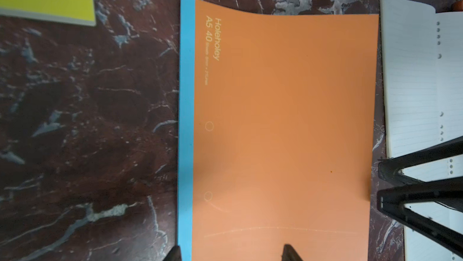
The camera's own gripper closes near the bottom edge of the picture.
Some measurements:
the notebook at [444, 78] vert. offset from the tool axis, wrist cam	0.025 m up.
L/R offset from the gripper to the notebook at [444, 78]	0.351 m to the right.
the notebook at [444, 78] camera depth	0.326 m.
